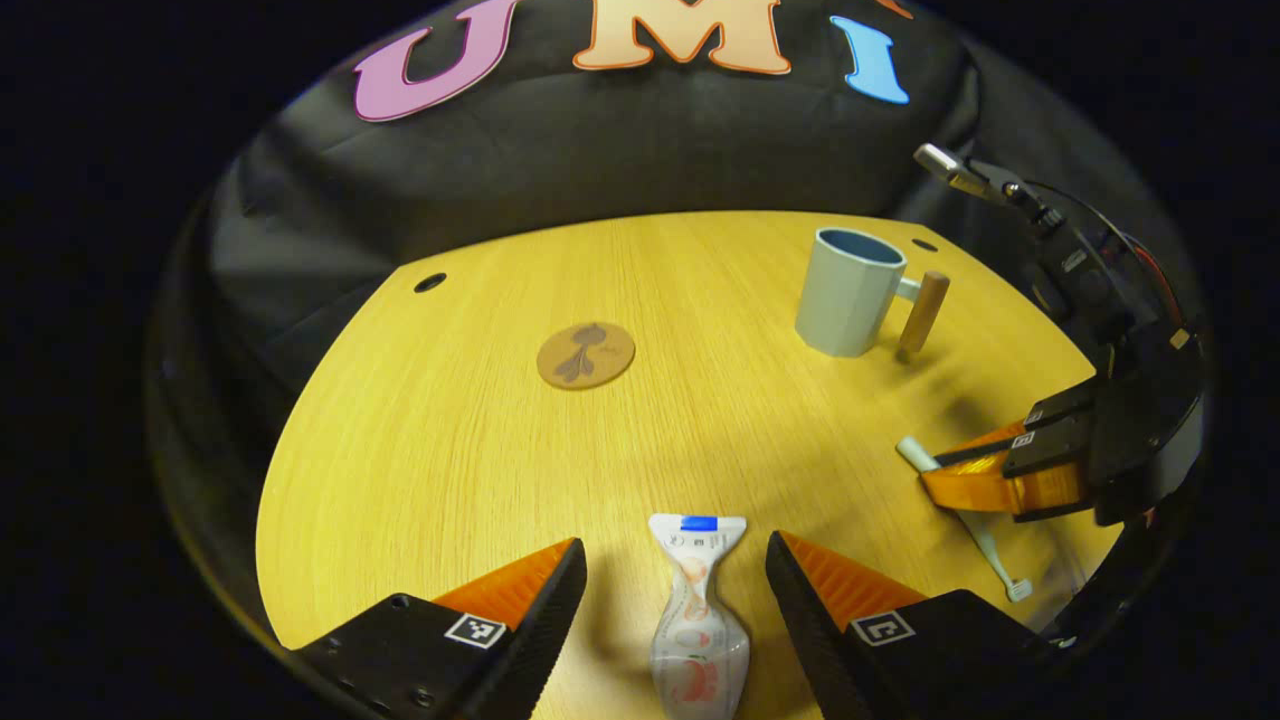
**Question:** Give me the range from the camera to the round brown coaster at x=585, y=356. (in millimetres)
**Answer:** 272 millimetres

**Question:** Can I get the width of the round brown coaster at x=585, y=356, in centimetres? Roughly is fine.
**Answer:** 8 centimetres

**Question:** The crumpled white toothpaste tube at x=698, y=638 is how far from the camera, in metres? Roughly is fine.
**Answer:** 0.12 metres

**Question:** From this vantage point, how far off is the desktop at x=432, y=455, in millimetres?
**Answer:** 207 millimetres

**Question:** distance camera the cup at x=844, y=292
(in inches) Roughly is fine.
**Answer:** 9 inches

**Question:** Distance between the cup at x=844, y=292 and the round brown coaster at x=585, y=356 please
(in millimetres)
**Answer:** 203 millimetres

